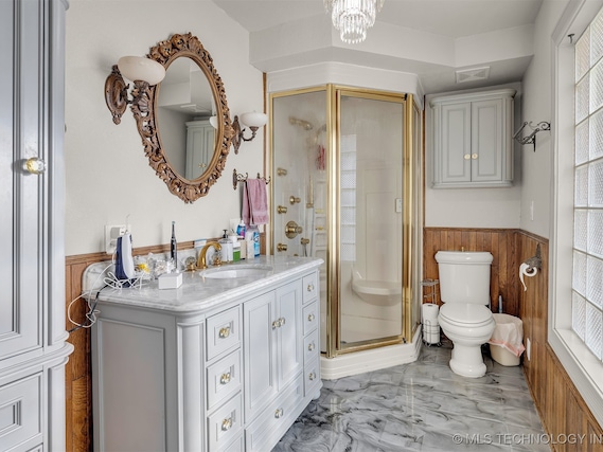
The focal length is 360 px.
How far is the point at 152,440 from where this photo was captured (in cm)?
140

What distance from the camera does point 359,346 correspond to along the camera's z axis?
2.82m

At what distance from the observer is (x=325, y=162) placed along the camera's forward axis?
2.72 meters

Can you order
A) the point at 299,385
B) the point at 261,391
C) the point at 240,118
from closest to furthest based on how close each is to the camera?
1. the point at 261,391
2. the point at 299,385
3. the point at 240,118

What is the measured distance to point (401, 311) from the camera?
298 centimetres

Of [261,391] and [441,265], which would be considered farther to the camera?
[441,265]

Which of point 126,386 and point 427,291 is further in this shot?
point 427,291

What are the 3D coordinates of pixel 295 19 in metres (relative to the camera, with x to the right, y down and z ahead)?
(-0.04, -1.41, 2.49)

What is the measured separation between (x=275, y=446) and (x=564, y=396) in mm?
1375

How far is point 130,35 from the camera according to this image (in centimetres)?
173

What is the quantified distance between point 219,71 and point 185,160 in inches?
28.2

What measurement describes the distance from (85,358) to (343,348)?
5.84ft

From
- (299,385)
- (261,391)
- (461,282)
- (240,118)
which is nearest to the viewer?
(261,391)

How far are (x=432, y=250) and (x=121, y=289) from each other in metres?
2.73

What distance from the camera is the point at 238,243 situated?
2.37 metres

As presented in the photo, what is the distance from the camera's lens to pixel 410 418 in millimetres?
2128

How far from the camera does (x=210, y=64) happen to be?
2.23m

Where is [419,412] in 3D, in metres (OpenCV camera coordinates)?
(0.71, 1.13, 2.19)

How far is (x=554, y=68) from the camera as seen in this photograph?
71.9 inches

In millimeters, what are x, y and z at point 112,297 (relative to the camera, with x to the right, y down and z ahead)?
(-728, 279, 1417)

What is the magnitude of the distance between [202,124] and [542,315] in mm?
2268

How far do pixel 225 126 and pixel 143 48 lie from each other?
662mm

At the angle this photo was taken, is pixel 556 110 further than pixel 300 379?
No
